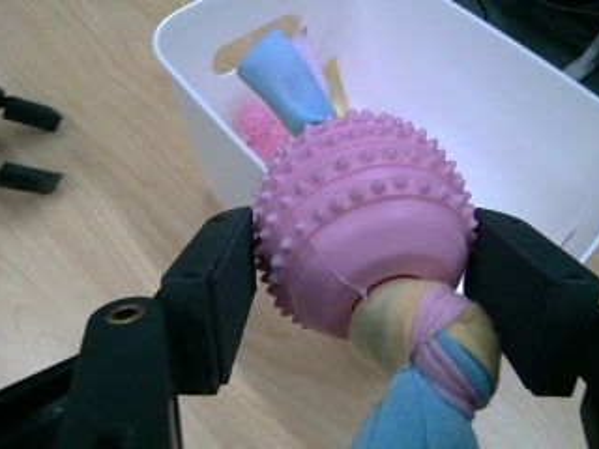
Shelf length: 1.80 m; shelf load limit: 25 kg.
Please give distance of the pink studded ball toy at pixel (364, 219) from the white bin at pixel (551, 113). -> Around 238 mm.
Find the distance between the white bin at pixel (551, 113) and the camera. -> Around 251 mm.
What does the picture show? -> A black gripper holds a pink studded ball with pastel fabric through it, next to a white bin on a wooden surface.
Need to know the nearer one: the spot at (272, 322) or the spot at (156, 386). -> The spot at (156, 386).
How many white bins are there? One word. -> One
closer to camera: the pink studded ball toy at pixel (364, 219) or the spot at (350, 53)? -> The pink studded ball toy at pixel (364, 219).
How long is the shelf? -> The shelf is 1.80 m long.
